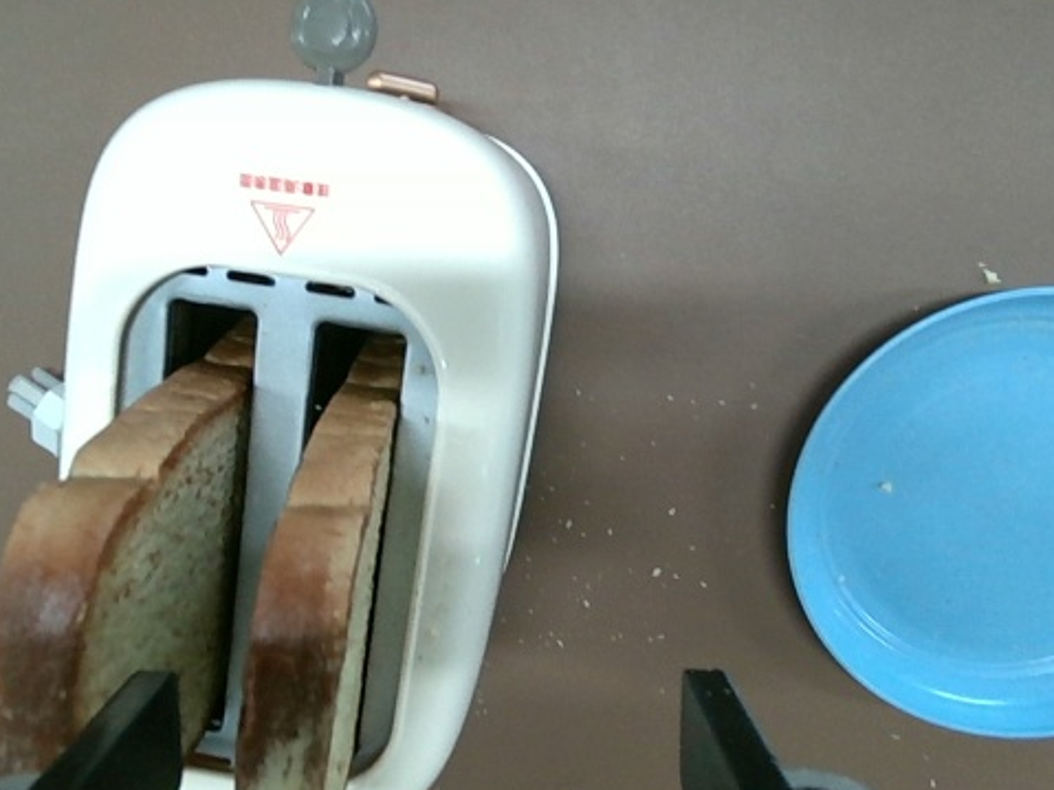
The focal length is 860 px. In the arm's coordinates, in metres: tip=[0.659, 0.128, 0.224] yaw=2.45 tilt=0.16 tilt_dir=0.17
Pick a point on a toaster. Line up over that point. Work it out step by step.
Toaster: at (328, 291)
Spot straight below the gripper: (477, 539)
Error right in the picture: about -0.039 m
Error up in the picture: about 0.068 m
Picture right, in the arm's axes = (cos(yaw), sin(yaw)) = (cos(2.45), sin(2.45)) = (-0.770, 0.638)
Picture up, in the arm's axes = (-sin(yaw), cos(yaw)) = (-0.638, -0.770)
Move = error right * picture right + error up * picture up = -0.039 * (-0.770, 0.638) + 0.068 * (-0.638, -0.770) = (-0.013, -0.077) m
Goal = tip + move = (0.659, 0.128) + (-0.013, -0.077) = (0.646, 0.051) m
Distance to move = sqrt((-0.013)^2 + (-0.077)^2) = 0.078 m
Already lined up (within 0.02 m)? 0.078 >= 0.02, so no
